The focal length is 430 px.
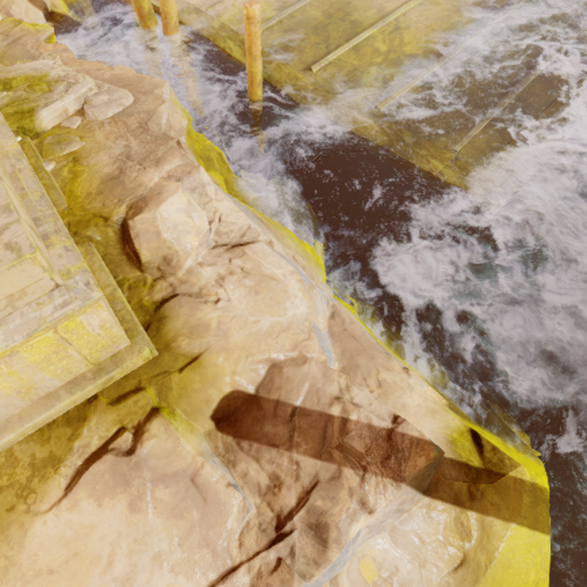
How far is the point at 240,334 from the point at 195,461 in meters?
1.20

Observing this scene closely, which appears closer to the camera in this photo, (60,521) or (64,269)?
(64,269)

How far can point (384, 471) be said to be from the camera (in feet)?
11.9

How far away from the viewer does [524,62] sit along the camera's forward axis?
8.58m

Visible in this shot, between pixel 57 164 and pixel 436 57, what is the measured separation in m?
7.21

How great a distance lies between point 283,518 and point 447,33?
9.38 m

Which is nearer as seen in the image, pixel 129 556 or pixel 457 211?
pixel 129 556

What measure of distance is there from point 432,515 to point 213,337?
2.42 meters

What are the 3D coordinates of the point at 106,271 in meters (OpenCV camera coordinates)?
(-1.89, -0.22, 4.13)

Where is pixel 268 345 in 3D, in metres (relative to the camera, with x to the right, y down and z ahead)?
(-0.26, 0.49, 4.13)

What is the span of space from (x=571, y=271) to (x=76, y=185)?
23.4 ft

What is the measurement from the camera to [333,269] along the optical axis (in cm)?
687

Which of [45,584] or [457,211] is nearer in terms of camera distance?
[45,584]

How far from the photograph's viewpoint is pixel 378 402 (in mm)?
3983

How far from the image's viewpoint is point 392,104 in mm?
7884

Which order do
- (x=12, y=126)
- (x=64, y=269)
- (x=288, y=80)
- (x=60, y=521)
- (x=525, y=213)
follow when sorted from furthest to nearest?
(x=288, y=80) → (x=525, y=213) → (x=12, y=126) → (x=60, y=521) → (x=64, y=269)

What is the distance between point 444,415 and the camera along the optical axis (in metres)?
4.48

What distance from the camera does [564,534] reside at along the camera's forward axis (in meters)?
5.34

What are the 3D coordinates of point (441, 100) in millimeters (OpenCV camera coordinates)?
(2541, -3392, 7943)

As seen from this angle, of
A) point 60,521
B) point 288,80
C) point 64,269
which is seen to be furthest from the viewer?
point 288,80

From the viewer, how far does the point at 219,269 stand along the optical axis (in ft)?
14.9

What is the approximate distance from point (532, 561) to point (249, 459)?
8.21 ft

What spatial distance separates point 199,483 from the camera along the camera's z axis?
11.3ft
